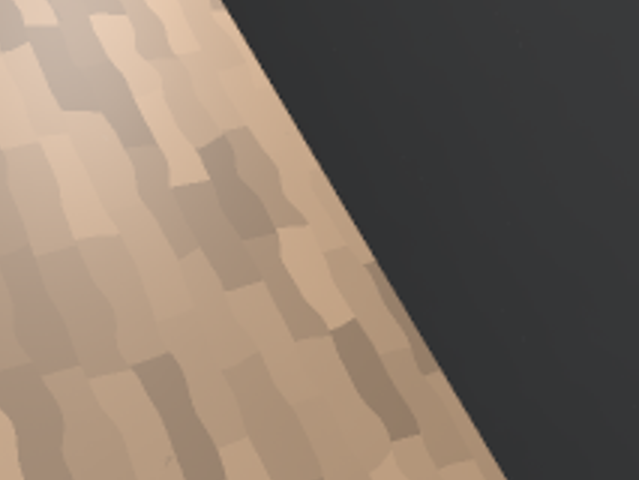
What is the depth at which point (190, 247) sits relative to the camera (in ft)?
0.90

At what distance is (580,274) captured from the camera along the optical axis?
480mm

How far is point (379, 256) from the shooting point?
65.0 cm

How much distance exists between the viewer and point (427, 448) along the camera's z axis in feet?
0.86
